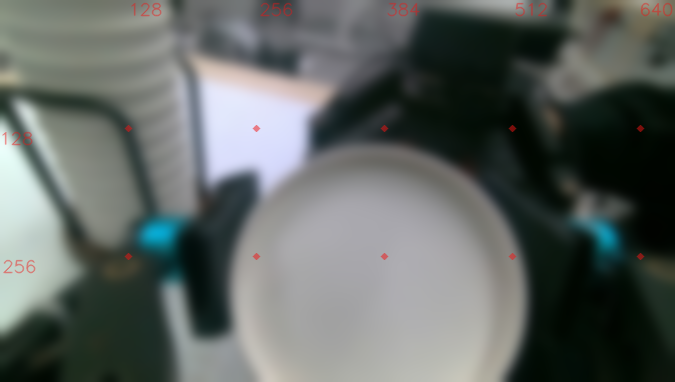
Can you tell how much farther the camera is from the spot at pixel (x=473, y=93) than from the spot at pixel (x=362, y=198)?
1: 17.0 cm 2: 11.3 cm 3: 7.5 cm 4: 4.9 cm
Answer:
3
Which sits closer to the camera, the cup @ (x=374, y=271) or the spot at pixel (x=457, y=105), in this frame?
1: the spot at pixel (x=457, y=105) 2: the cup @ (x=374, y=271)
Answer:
2
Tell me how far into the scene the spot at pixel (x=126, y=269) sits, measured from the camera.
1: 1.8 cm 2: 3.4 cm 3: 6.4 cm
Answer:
3
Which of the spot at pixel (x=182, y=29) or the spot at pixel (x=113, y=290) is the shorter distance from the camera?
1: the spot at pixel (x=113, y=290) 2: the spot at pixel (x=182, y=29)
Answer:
1
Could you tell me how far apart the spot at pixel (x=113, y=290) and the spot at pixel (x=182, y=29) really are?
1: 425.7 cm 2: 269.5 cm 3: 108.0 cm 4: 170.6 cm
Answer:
2
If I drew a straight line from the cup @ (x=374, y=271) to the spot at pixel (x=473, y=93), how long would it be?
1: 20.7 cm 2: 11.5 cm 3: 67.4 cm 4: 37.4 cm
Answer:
2
